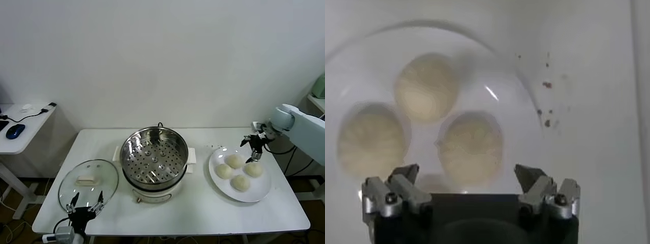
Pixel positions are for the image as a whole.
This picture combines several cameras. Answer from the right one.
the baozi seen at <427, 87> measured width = 8.4 cm
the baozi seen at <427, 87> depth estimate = 33.5 cm
